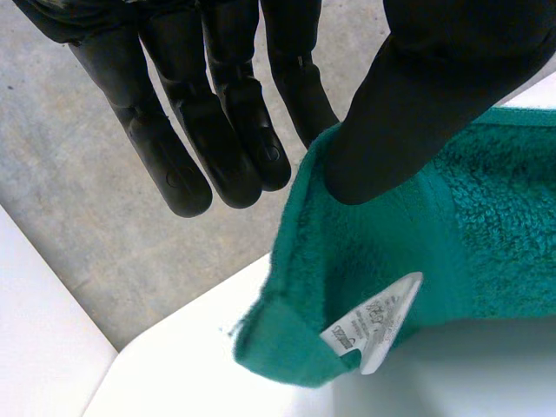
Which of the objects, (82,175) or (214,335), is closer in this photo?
(214,335)

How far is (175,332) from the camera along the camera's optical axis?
21.71 inches

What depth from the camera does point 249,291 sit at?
0.537 metres

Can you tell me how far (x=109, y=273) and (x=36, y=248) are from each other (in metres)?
0.127

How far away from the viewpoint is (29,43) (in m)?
0.545

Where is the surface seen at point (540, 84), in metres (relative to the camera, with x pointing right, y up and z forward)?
(0.515, 0.249, 0.665)

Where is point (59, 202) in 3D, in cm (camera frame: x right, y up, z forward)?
(-37.9, 1.5, 58.5)

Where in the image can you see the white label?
(373,322)

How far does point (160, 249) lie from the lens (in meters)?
0.622

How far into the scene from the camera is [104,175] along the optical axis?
0.589m

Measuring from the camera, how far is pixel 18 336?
17.38 inches

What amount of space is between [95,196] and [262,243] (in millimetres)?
308

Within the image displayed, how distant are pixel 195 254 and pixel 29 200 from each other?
29.5 cm

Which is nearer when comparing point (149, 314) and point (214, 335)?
point (214, 335)

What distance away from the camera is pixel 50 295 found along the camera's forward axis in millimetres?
543

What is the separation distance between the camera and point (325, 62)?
0.619 m

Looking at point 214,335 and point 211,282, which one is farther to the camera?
point 211,282

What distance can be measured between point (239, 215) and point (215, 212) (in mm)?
45
